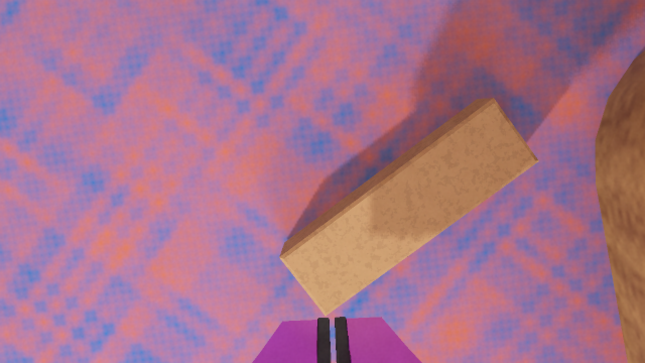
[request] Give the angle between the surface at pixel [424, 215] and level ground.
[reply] approximately 0 degrees
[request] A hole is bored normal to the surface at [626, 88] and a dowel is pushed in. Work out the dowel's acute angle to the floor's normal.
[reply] approximately 90 degrees
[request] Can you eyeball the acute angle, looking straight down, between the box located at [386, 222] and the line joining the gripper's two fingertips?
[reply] approximately 35 degrees
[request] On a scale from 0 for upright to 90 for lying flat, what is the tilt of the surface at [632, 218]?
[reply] approximately 0 degrees
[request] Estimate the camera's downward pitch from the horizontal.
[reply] approximately 83 degrees
